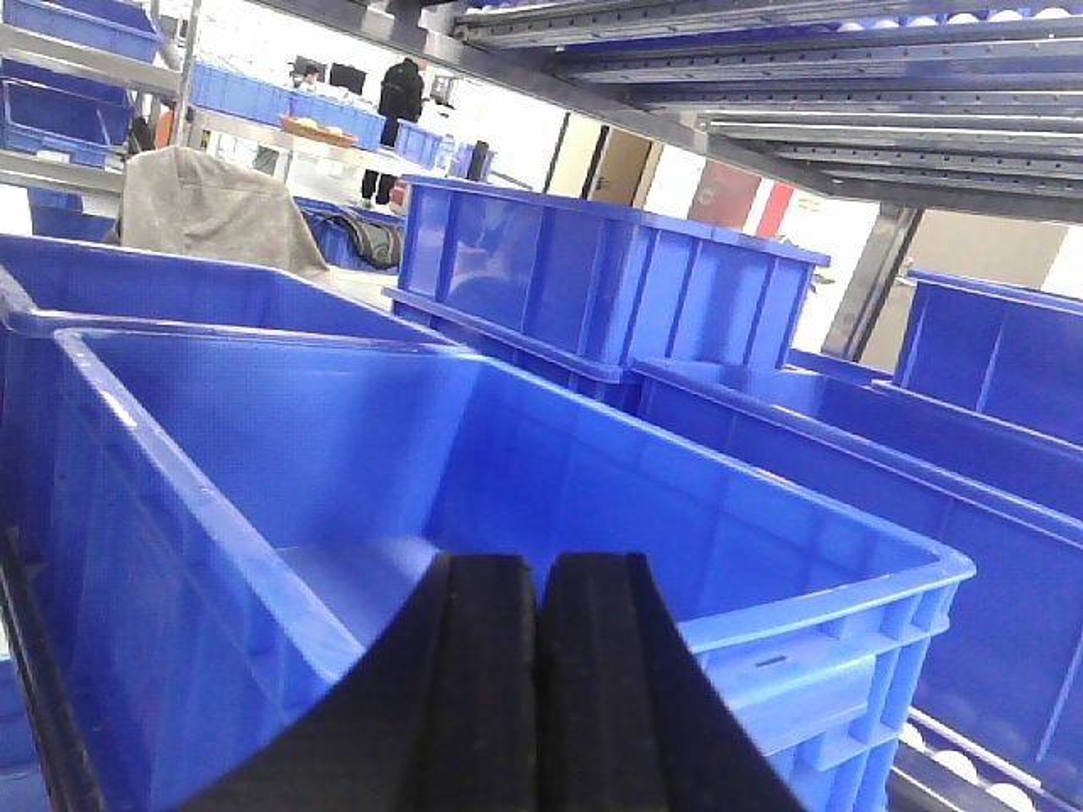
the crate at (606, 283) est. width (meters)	0.157
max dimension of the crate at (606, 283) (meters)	0.523
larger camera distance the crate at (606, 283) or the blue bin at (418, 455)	crate
